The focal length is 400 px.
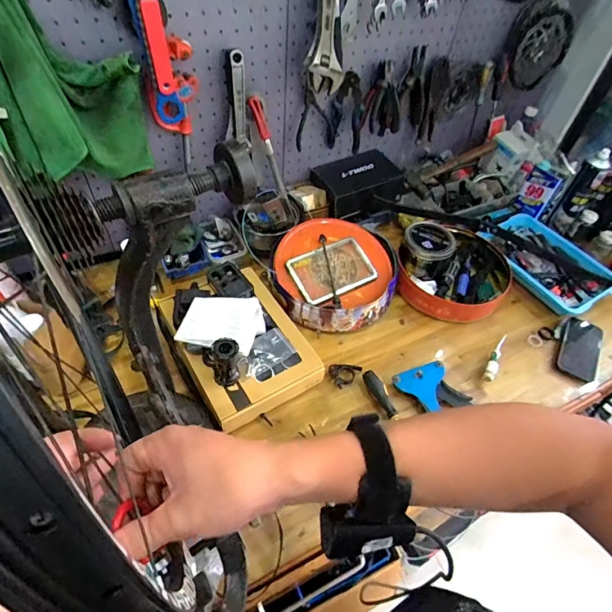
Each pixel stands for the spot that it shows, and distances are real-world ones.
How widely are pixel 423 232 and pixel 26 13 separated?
33.60 inches

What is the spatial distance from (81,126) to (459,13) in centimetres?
84.4

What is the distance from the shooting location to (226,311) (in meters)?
0.789

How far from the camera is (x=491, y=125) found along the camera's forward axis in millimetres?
1214

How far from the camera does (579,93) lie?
1.061 metres

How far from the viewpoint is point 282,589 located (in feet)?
2.062

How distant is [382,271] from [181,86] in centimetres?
57.2

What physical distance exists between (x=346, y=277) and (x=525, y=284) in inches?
19.72

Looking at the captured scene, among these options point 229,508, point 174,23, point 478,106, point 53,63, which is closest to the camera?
point 229,508

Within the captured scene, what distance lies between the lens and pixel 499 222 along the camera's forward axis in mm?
1161

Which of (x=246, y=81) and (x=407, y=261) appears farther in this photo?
(x=407, y=261)

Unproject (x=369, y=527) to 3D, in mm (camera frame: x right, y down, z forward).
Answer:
(47, 164, 298)

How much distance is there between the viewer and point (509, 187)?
3.977ft

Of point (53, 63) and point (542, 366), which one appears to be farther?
point (542, 366)

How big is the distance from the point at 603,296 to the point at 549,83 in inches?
23.48

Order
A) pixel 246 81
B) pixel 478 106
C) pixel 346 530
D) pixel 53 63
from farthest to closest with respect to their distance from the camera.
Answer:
pixel 478 106 > pixel 246 81 > pixel 53 63 > pixel 346 530

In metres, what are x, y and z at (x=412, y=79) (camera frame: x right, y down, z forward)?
(0.255, -0.542, 0.963)

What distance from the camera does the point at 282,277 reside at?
0.897 m

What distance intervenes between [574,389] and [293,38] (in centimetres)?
96.2

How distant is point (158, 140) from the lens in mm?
850

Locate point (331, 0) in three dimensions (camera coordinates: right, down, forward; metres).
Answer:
(0.046, -0.559, 0.738)

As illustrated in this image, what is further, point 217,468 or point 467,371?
point 467,371

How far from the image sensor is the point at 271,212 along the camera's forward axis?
3.222ft
